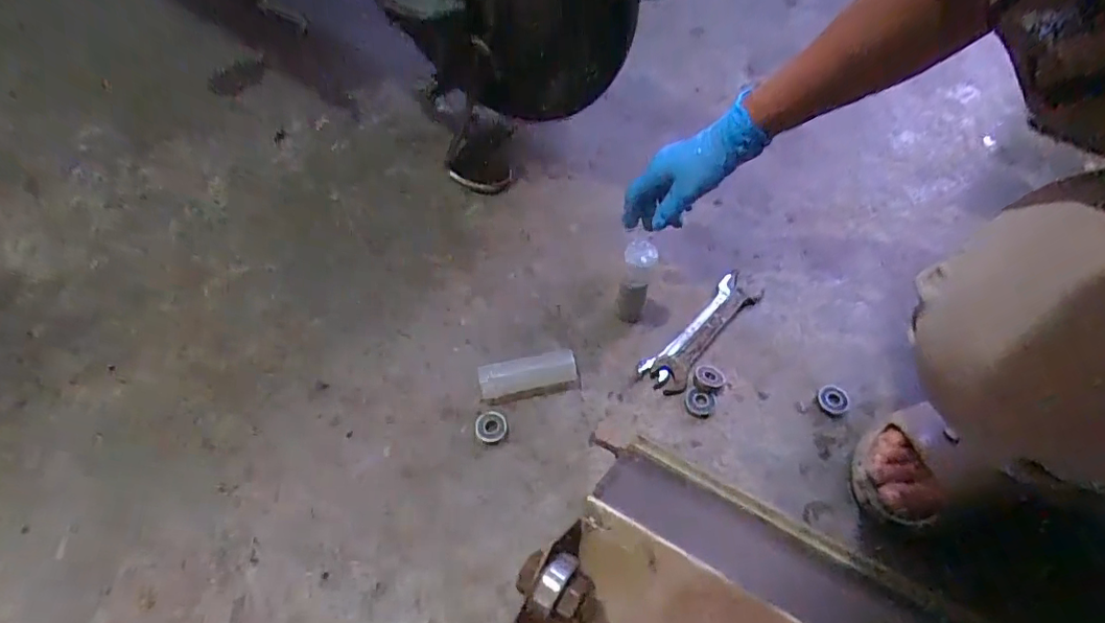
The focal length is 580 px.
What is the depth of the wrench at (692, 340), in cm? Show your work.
Opposite edges: (745, 278), (652, 387)
Actual size across the line of sight ≈ 16.0 cm
Apparent size = √((745 - 652)² + (387 - 278)²) = 143 px
Depth = focal length · actual size / apparent size = 580 · 16.0 / 143 = 64.9 cm
